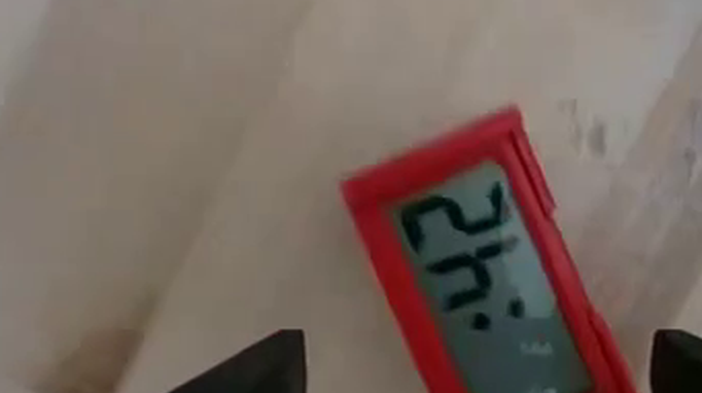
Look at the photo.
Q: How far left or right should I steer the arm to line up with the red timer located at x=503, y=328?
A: right 5 mm
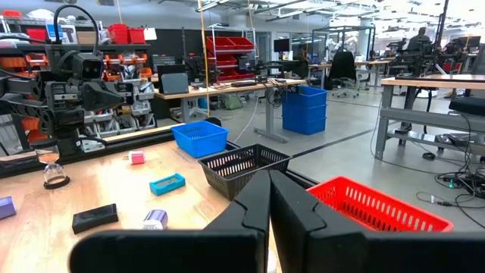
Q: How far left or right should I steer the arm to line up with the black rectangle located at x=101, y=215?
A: left 233 mm
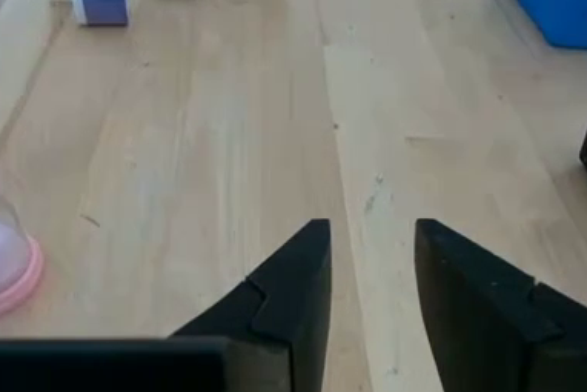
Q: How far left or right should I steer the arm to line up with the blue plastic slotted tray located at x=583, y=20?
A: right 209 mm
